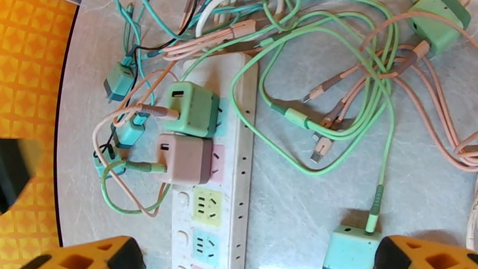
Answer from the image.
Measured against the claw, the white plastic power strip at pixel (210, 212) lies left.
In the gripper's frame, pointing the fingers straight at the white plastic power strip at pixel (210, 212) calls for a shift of 47 millimetres to the left and 112 millimetres down.
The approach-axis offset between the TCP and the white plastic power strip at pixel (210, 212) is 114 millimetres.
